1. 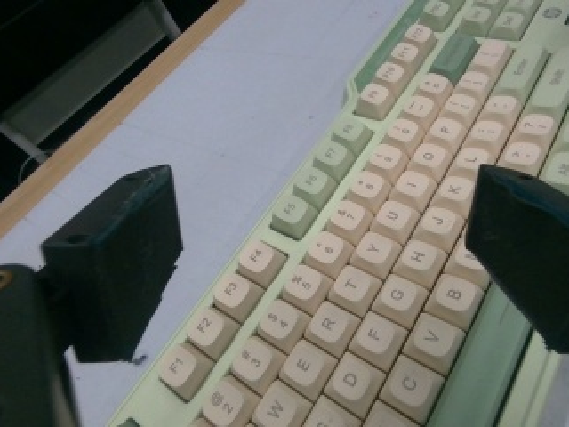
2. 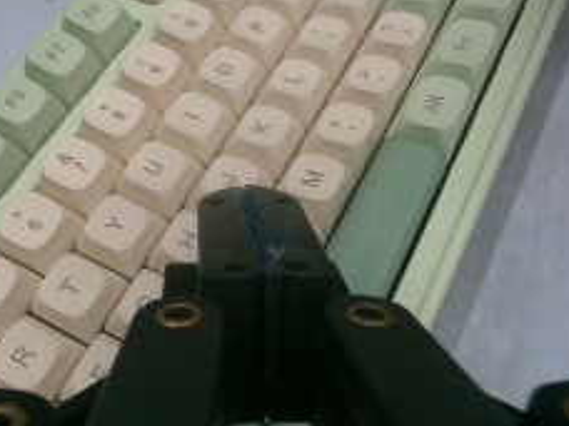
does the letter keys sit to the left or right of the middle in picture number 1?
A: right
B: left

A: right

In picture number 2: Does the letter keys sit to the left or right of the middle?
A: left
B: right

A: left

